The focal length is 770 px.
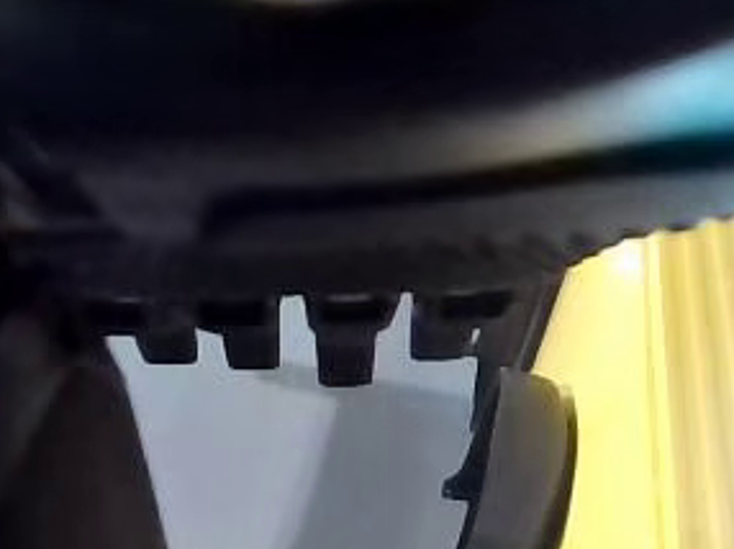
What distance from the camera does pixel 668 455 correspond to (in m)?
0.276

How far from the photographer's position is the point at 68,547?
5.4cm

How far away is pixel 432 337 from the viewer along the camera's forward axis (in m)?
0.120

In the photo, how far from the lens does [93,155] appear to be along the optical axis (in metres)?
0.054

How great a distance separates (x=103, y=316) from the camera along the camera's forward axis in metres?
0.085

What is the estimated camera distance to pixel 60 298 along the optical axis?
0.198 feet

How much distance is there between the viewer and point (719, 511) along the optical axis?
254mm

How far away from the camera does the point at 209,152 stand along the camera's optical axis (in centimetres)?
5.6

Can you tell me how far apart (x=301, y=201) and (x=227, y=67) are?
0.011 m

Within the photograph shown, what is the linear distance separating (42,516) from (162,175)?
0.027 metres

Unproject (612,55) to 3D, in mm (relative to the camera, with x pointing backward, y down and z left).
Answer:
(-56, -13, -15)

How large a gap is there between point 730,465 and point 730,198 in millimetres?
226

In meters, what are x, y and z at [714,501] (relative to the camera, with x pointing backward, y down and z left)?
(-0.256, 0.073, -0.109)

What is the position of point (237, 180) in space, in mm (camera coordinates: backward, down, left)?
(-58, -7, 9)

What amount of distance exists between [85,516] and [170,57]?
34 mm

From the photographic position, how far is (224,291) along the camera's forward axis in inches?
2.65
